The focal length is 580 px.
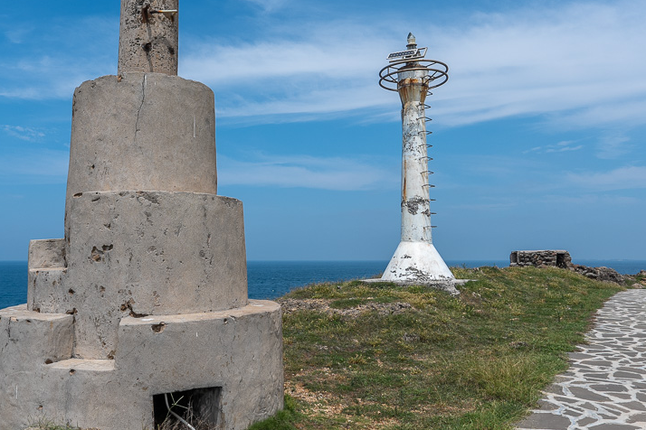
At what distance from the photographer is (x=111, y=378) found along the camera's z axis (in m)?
5.32

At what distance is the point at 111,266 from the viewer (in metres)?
5.69

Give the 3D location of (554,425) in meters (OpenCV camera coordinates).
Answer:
(2.75, 2.50, 7.19)

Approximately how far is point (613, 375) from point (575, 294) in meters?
12.1

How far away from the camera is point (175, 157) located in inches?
242

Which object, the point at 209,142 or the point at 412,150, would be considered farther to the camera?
the point at 412,150

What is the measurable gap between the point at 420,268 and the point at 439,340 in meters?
6.45

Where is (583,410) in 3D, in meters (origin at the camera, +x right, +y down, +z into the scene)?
(3.36, 2.52, 7.82)

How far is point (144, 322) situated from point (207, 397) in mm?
1098

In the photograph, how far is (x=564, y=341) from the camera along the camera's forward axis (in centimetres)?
1249

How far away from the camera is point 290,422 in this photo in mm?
6647

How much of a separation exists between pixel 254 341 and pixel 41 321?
2073 mm

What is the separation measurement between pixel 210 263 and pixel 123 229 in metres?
0.95

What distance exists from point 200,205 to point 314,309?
923 cm

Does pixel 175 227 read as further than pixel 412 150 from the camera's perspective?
No

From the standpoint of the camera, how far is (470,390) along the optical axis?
8.69 meters

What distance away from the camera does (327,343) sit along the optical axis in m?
11.8

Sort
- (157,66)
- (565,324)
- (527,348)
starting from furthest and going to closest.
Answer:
(565,324) → (527,348) → (157,66)

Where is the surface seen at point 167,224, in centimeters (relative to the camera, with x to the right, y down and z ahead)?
(-154, 9, 571)

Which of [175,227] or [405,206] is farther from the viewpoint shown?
[405,206]

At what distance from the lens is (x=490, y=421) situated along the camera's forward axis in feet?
23.2

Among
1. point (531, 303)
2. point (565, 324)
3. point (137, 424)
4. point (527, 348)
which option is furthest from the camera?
point (531, 303)

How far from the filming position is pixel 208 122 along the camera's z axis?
6.47 metres
